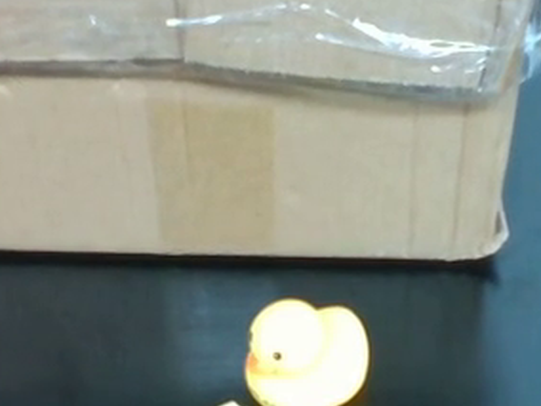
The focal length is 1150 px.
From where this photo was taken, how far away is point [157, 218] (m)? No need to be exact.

0.51 meters.

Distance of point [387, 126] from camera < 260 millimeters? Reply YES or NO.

NO.

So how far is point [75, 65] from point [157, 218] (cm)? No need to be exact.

About 8 centimeters, straight-line.

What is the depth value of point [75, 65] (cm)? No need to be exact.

The depth is 46 centimeters.

